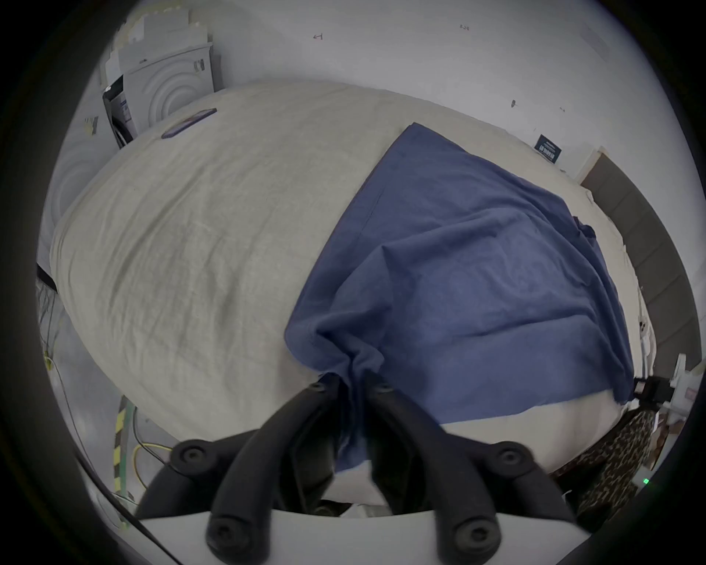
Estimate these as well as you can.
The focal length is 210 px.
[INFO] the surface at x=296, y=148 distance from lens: 24.0 centimeters
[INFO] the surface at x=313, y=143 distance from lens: 25.0 centimeters
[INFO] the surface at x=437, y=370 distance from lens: 13.8 centimeters
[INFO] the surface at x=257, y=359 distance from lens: 11.9 centimeters
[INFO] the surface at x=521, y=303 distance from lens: 17.1 centimeters
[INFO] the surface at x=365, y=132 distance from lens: 28.5 centimeters
